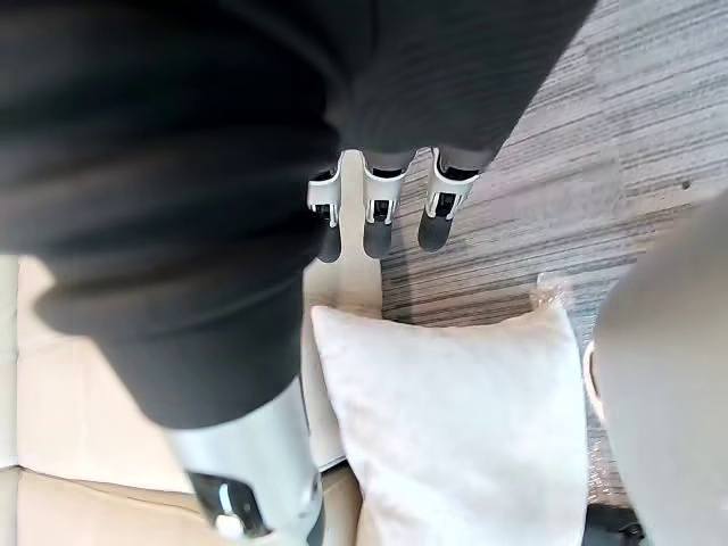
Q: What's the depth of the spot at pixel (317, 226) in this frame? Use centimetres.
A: 6.7 cm
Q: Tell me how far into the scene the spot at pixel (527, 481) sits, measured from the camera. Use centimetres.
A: 37.4 cm
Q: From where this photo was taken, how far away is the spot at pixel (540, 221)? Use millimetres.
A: 523 mm
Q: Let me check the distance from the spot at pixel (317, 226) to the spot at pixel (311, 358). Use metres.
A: 0.378 m
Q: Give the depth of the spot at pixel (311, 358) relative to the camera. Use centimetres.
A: 42.8 cm
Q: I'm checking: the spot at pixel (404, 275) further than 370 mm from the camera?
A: yes
